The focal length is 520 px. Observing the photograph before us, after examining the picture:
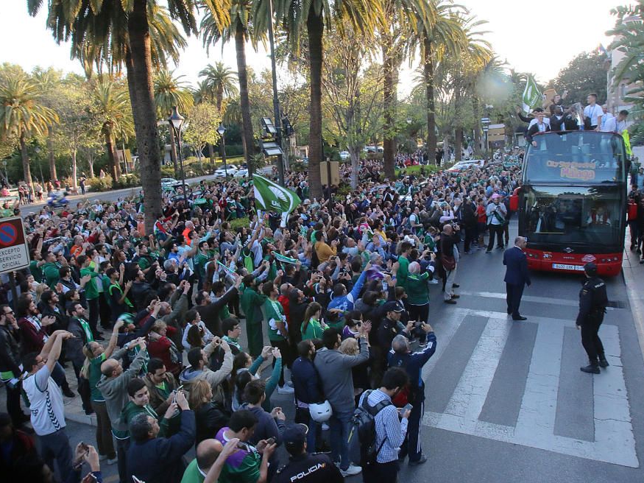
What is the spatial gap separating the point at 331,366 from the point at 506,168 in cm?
3085

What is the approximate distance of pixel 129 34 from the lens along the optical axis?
620 inches

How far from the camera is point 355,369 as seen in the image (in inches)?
264

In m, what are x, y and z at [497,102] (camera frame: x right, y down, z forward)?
(16.68, -13.20, 49.26)

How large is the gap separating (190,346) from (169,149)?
6573cm

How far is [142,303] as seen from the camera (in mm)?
8995

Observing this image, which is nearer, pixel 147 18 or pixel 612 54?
pixel 147 18

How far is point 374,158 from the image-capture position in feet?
183

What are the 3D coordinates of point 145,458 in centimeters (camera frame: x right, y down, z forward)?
(-134, 164, 395)

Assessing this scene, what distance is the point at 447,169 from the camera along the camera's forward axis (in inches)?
1590

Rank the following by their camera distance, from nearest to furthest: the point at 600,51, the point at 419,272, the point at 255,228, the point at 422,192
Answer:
the point at 419,272 < the point at 255,228 < the point at 422,192 < the point at 600,51

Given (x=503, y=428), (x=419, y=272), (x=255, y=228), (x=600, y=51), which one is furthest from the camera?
(x=600, y=51)

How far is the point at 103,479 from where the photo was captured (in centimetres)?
573

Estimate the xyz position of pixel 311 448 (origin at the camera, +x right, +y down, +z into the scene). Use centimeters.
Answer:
(-11, 228, 573)

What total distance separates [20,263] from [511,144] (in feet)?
261

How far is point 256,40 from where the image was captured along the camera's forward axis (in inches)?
855

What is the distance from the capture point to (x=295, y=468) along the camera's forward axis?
12.3ft

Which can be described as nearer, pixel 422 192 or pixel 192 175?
pixel 422 192

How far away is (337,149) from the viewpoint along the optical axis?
186ft

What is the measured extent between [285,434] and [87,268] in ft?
24.7

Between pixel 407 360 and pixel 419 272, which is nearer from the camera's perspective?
pixel 407 360

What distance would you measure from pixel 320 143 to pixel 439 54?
13.8 meters

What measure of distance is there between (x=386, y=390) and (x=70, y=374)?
6.52 m
